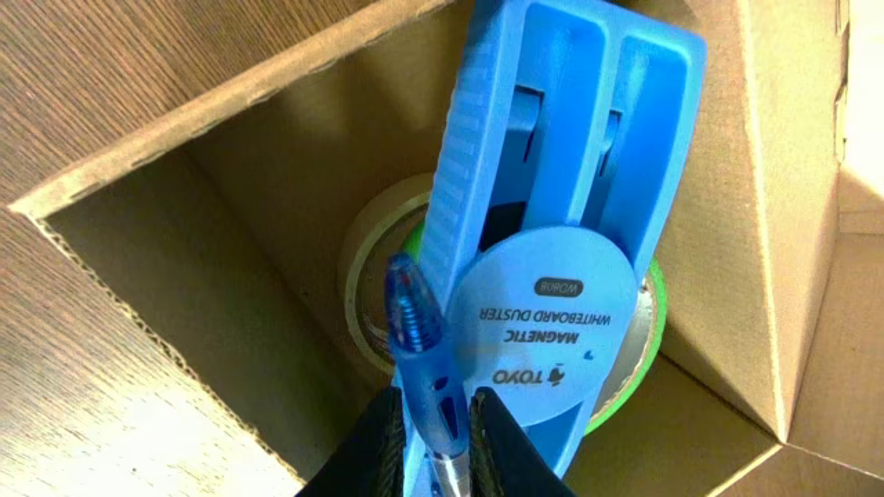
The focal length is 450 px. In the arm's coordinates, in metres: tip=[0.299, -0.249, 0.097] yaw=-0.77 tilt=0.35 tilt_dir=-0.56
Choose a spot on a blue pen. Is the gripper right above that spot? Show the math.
Blue pen: pixel (421, 347)
Where the gripper would land: (438, 408)
Offset right in the image ≈ -0.004 m
Offset up in the image ≈ 0.018 m
Image right, in the arm's axes = (cos(yaw), sin(yaw)) = (cos(-0.77), sin(-0.77)) = (0.718, -0.696)
Image up, in the arm's axes = (-sin(yaw), cos(yaw)) = (0.696, 0.718)
Move = offset right × image right + offset up × image up = -0.004 × (0.718, -0.696) + 0.018 × (0.696, 0.718) = (0.010, 0.016) m
Target = tip + move = (0.299, -0.249) + (0.010, 0.016) = (0.309, -0.233) m
Distance to move = √(0.010² + 0.016²) = 0.019 m
Lined up (within 0.02 m)? 0.019 < 0.02, so yes
